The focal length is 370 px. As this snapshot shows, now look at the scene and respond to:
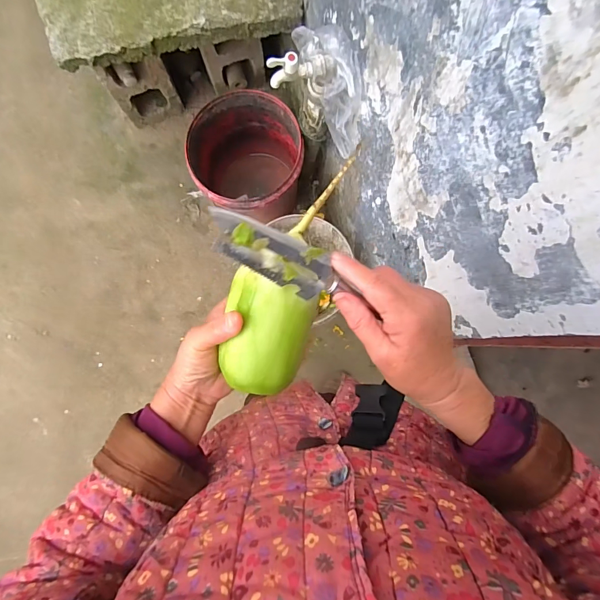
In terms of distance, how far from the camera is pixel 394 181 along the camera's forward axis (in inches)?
30.10

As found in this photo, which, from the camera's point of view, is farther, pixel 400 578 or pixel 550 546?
pixel 550 546

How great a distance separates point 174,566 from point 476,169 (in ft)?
1.775

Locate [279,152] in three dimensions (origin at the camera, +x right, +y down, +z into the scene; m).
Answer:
(-0.071, -0.511, 1.296)

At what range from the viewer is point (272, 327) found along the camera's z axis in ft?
1.052

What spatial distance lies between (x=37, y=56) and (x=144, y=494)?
162.2 cm

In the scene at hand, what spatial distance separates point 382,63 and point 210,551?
2.464 ft

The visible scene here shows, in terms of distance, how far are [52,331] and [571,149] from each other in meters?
1.462

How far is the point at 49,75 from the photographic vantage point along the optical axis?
4.311 ft

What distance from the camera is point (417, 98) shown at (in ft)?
1.954

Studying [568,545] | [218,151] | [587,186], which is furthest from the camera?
[218,151]

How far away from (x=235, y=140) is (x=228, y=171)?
0.330 feet

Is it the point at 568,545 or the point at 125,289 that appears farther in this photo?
the point at 125,289

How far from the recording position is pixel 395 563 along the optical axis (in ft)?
0.618

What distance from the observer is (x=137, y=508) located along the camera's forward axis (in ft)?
1.049

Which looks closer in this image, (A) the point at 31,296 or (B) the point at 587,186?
(B) the point at 587,186

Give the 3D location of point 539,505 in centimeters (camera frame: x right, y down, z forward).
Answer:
(19.4, 16.7, 30.3)

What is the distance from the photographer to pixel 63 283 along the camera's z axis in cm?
129.6

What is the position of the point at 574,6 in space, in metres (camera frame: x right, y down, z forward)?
(0.235, -0.252, 0.321)

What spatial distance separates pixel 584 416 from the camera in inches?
49.07

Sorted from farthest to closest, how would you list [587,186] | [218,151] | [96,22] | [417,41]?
[218,151] > [96,22] > [417,41] > [587,186]

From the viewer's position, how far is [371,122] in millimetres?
786

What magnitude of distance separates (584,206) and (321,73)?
56.7 centimetres
